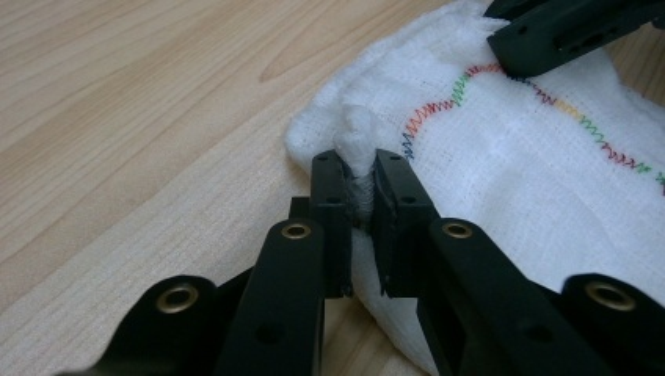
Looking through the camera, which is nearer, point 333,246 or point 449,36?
point 333,246

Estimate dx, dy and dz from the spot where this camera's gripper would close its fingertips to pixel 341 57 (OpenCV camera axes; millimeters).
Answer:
(-6, -56, 27)

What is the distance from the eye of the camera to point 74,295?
0.096m

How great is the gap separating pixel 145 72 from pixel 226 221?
0.227 ft

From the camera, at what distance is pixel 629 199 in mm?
101

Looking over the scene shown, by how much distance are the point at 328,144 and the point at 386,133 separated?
0.058 ft

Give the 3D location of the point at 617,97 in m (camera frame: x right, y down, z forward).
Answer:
(0.100, -0.032, 0.119)

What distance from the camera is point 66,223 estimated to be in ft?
0.341

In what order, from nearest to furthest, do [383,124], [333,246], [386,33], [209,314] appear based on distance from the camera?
[209,314] → [333,246] → [383,124] → [386,33]

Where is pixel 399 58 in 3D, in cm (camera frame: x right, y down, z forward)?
(2.2, -4.3, 11.4)

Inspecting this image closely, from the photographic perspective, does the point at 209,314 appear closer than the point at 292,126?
Yes

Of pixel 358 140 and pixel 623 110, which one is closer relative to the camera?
pixel 358 140

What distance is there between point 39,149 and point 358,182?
0.107 m

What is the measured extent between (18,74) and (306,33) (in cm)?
10.8

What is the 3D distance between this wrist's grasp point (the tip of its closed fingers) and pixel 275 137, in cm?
3.8

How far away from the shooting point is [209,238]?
0.105 m

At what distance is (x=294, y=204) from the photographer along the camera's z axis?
0.089m

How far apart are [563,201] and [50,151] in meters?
0.162

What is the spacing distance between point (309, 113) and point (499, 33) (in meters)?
0.074

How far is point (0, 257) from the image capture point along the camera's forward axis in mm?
99

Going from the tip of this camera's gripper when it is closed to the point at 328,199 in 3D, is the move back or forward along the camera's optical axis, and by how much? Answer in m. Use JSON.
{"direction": "back", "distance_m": 0.034}

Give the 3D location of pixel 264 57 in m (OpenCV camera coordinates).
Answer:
(-0.027, -0.052, 0.136)

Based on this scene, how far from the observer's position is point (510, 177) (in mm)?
100

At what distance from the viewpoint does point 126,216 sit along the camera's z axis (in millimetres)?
106

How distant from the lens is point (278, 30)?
142mm

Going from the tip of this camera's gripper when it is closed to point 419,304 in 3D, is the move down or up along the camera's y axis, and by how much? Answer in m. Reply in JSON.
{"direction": "down", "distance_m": 0.025}

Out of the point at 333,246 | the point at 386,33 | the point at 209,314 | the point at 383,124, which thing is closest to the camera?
the point at 209,314
